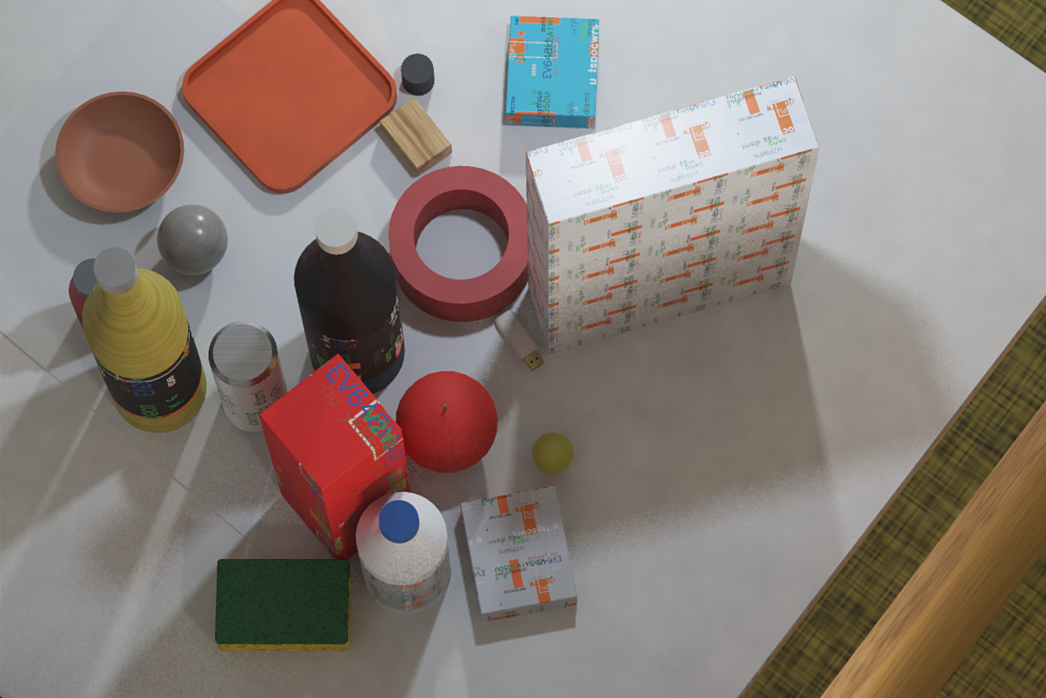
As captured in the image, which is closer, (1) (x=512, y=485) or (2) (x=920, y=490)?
(1) (x=512, y=485)

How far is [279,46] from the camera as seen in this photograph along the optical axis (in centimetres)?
287.3

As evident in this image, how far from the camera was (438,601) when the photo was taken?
2.737 meters

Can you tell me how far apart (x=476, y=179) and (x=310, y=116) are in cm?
16.1

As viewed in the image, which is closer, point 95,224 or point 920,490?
point 95,224

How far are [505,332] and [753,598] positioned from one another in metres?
0.291

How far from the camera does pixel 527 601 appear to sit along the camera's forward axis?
2707 mm

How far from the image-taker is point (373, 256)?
2590 millimetres

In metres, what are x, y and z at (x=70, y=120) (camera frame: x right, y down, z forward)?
(-0.367, -0.185, 2.835)

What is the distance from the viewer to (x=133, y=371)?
8.590 feet

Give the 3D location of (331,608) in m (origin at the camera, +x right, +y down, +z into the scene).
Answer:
(-0.148, 0.201, 2.704)

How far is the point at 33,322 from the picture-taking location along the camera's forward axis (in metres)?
2.807

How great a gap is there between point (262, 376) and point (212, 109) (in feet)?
0.989

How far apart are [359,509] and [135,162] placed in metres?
0.388

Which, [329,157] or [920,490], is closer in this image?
[329,157]

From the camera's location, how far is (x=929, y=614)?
99.02 inches

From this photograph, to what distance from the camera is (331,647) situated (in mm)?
2712
